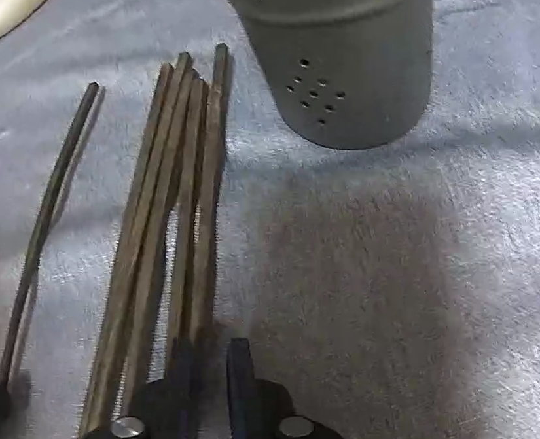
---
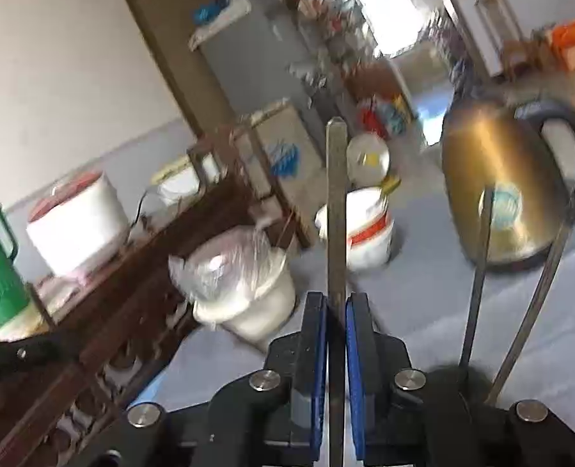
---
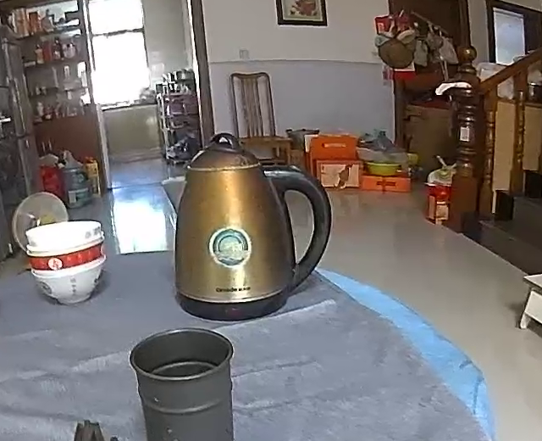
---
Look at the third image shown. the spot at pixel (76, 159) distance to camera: 447.1 cm
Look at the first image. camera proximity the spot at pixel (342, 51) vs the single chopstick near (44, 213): the spot at pixel (342, 51)
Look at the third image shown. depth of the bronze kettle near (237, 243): 64.7 cm
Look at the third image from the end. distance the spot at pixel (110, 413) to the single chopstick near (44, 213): 11.8 cm
